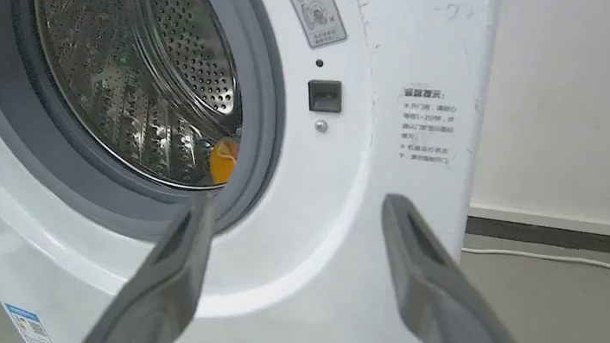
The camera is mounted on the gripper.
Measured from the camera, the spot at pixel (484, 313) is 75 millimeters away.
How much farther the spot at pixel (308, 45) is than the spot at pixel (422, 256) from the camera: 186 millimeters.
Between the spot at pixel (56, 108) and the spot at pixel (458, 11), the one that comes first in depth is the spot at pixel (458, 11).
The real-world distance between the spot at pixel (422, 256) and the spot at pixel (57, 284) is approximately 550 millimeters.
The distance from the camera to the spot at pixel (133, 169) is 515 millimeters.
